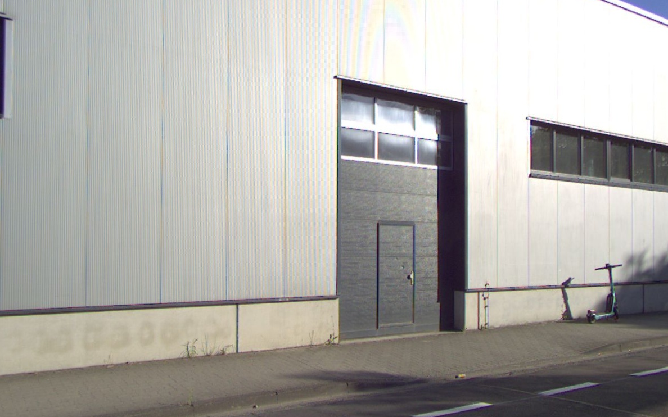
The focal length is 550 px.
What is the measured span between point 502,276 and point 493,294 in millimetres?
448

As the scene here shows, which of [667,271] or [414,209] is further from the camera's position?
[667,271]

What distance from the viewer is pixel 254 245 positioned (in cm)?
828

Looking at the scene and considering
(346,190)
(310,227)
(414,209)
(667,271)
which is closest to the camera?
(310,227)

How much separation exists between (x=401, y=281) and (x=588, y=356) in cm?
321

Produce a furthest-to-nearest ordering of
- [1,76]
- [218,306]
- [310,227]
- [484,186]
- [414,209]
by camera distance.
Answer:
[484,186] > [414,209] > [310,227] > [218,306] > [1,76]

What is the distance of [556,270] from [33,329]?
1064 cm

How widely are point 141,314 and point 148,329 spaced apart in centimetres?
22

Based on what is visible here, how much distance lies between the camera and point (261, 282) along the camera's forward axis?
834 centimetres

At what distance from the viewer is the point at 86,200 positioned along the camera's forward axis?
270 inches

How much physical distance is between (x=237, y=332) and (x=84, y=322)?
2224 mm

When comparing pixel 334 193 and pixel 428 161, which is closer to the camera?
pixel 334 193

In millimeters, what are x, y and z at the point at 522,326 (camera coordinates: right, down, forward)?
(3588, 2197, 10998)

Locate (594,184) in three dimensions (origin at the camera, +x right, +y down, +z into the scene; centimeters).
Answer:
(608, -51, 1381)

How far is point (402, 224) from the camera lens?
10558mm

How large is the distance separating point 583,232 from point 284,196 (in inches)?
319

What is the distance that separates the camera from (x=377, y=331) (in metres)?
9.93

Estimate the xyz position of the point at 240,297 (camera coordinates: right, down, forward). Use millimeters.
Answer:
(-1380, 1270, 8040)

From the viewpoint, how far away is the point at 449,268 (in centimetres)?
1118

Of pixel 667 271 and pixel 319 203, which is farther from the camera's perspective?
pixel 667 271

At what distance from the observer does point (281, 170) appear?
8673mm

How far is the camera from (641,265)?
14897mm

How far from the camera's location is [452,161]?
1117 cm
